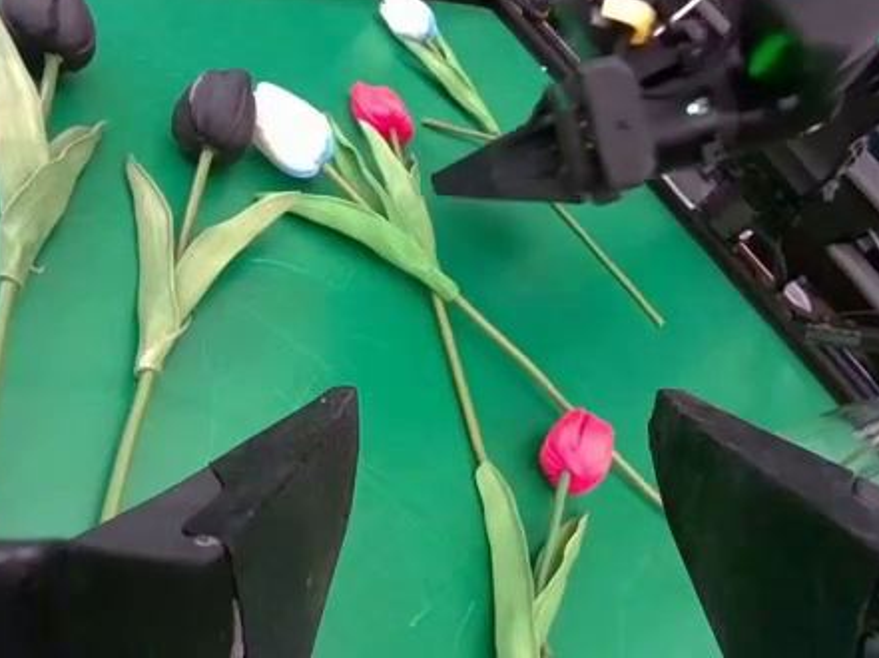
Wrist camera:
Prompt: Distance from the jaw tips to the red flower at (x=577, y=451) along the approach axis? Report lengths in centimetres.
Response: 16.0 centimetres

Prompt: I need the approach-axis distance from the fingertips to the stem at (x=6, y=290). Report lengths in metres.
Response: 0.085 metres

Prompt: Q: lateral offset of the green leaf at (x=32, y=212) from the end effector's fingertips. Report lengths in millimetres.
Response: 139 millimetres to the left

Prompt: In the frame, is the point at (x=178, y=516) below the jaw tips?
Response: yes

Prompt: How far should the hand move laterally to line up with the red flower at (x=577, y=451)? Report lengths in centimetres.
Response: 5.9 centimetres to the right

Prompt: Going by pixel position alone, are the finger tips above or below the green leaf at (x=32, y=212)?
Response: below

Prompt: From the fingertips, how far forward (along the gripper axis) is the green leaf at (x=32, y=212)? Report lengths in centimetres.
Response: 10.9 centimetres

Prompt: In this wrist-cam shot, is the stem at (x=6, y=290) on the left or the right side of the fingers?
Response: left

